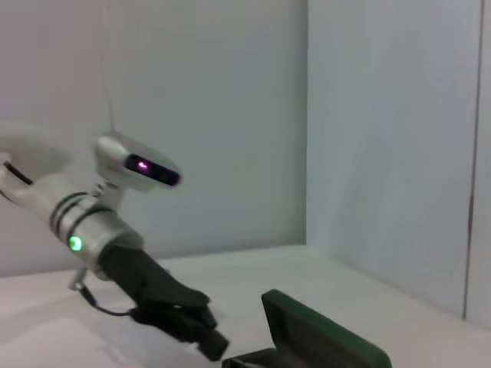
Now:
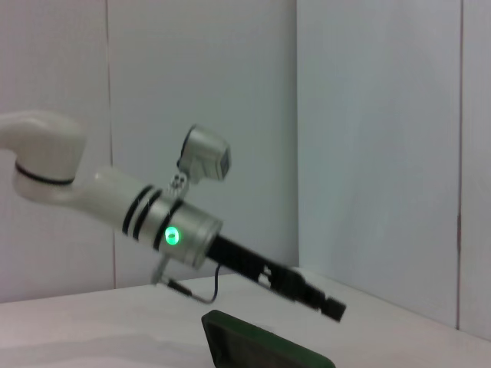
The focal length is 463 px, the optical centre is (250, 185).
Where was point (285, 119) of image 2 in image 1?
[293, 89]
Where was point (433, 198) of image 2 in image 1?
[444, 179]
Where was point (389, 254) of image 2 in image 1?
[397, 234]
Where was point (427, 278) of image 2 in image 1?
[435, 262]
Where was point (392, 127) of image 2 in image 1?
[404, 101]
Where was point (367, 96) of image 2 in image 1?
[380, 66]
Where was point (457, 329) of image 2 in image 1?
[463, 317]
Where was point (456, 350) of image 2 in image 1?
[462, 340]
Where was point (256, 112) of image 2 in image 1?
[263, 81]
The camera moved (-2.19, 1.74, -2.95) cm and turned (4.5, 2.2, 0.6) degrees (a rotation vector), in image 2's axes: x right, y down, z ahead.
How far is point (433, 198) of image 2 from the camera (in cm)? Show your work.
Match in image 1: (444, 179)
Lens distortion: small
Corrected for the turn = (444, 179) rotated by (-4.5, -2.2, -0.6) degrees = (424, 213)
Shift in y = 213 - 198 = 15 px
Pixels from centre = 213 - 185 = 28 px
Depth = (focal length * move down - pixels from centre * move ahead) / shift = (463 * 1.74 - 28 * (-2.95)) / 15 = (805.62 - (-82.6)) / 15 = 888.22 / 15 = 59.2 cm
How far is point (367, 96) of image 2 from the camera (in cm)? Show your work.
Match in image 1: (380, 66)
Lens distortion: small
Corrected for the turn = (380, 66) rotated by (-4.5, -2.2, -0.6) degrees = (358, 104)
Shift in x = 358 - 367 = -9 px, too small to triangulate
Depth by eye ~ 69.9 cm
